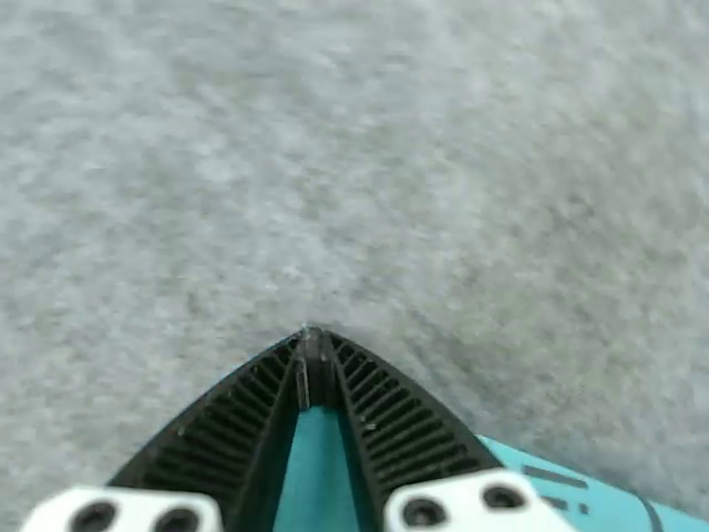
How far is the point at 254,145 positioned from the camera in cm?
11.5

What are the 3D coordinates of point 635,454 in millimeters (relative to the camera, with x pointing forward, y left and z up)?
(134, -78, -51)

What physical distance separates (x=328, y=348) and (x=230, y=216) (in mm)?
38

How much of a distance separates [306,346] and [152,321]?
36mm

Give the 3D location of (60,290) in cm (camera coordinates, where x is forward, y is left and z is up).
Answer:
(11.6, 6.5, -0.7)

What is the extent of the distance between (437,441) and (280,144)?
2.79 inches

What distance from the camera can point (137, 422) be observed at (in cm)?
12.2

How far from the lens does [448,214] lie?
4.74 inches

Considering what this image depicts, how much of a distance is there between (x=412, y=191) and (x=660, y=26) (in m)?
0.070

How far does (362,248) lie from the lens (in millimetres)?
120

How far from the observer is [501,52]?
11.6cm

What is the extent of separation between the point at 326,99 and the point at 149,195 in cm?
4.6

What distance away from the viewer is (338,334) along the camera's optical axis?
12.3 centimetres

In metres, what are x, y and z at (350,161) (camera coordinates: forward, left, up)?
(0.117, -0.002, 0.023)

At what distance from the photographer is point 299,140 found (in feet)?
0.378

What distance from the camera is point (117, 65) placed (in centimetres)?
11.0

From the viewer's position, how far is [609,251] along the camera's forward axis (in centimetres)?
12.5

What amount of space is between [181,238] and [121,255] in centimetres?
1.4
